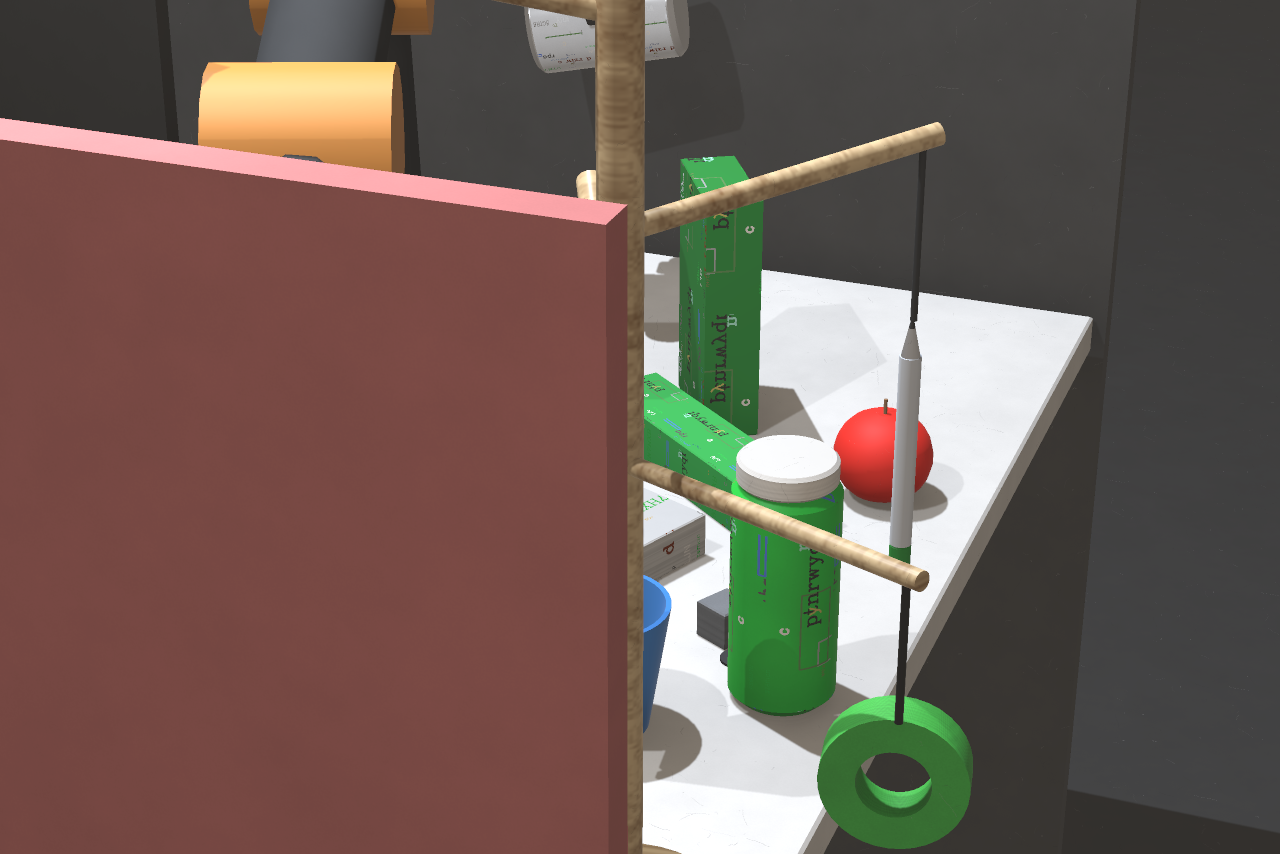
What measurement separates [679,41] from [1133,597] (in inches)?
45.85

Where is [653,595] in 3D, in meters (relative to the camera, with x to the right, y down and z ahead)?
(0.007, 0.093, 1.364)

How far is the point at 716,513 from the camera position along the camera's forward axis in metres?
1.585

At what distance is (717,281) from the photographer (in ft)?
5.398

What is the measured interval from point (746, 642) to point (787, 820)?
114 millimetres

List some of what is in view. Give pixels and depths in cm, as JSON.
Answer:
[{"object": "box", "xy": [721, 297], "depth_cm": 165.1}, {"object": "pen", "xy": [905, 447], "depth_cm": 115.4}]

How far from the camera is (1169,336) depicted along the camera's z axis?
336.6cm

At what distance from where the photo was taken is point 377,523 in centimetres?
90.2

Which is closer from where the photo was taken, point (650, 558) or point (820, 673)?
point (820, 673)

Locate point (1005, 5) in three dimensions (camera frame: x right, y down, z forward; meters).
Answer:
(0.269, -0.311, 1.816)

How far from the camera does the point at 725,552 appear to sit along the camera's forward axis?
1551 millimetres

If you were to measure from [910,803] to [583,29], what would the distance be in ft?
2.923

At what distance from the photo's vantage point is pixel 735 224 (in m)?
1.630

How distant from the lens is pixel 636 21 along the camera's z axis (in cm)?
99.9

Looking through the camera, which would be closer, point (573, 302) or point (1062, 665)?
point (573, 302)

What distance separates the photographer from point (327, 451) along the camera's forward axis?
896mm

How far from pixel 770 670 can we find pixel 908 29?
2.184 feet

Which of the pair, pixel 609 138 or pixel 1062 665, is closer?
pixel 609 138
